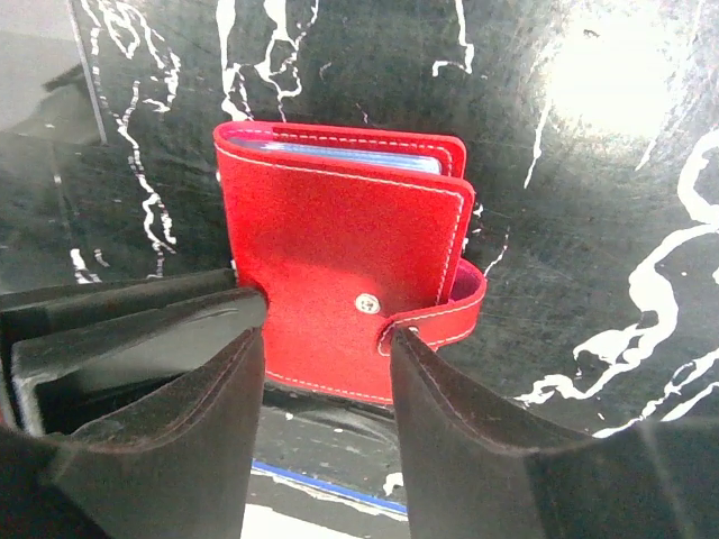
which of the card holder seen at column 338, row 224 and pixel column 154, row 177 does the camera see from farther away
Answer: Pixel column 154, row 177.
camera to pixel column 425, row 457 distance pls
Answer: Around 9.6 centimetres.
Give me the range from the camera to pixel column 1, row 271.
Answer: Around 21.9 centimetres.
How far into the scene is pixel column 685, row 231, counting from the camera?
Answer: Around 15.0 centimetres.
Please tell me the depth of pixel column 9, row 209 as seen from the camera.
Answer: Around 19.2 centimetres.
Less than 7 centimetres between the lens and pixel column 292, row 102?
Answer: No.
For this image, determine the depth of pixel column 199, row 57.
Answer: Around 14.0 centimetres.
